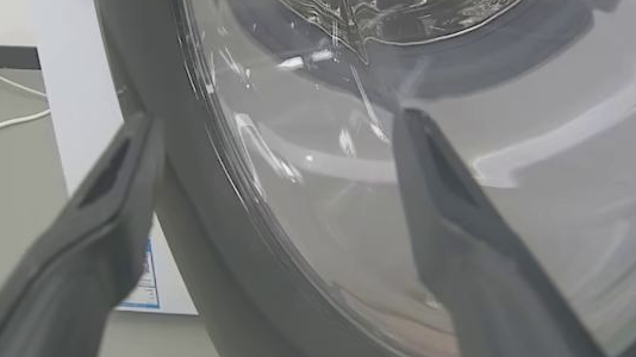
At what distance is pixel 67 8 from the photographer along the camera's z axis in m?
0.428

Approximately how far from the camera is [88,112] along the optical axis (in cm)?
49.2

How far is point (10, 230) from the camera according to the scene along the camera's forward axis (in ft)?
2.606

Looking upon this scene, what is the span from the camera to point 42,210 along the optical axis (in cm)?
83.0
